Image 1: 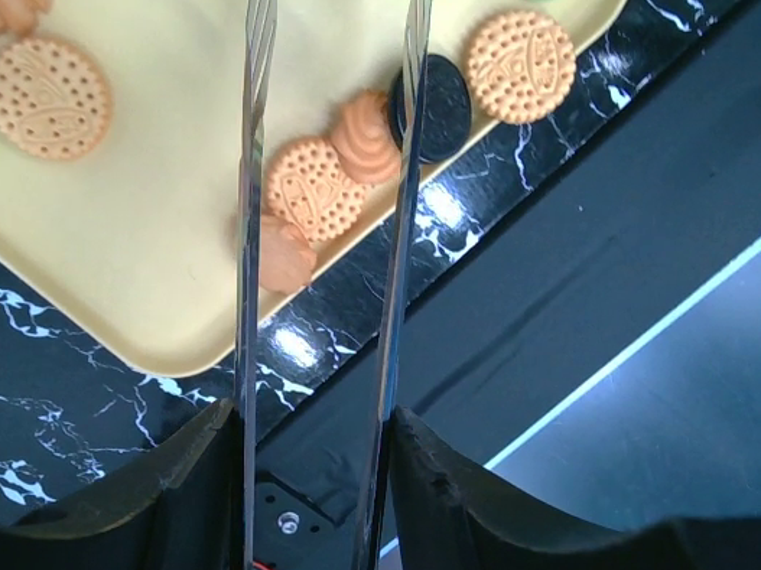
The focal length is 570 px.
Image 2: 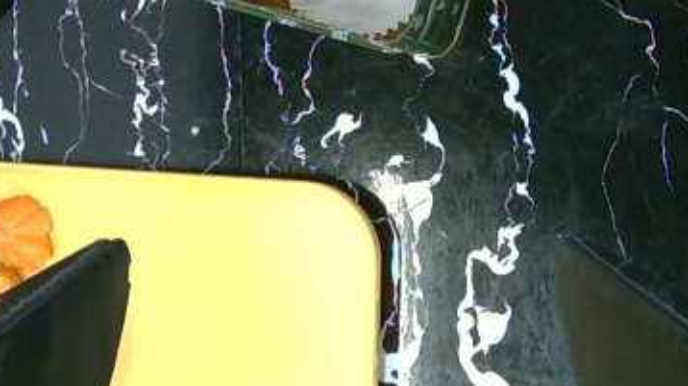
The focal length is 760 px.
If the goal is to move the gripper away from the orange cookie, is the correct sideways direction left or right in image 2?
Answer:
right
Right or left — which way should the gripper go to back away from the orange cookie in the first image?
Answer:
left
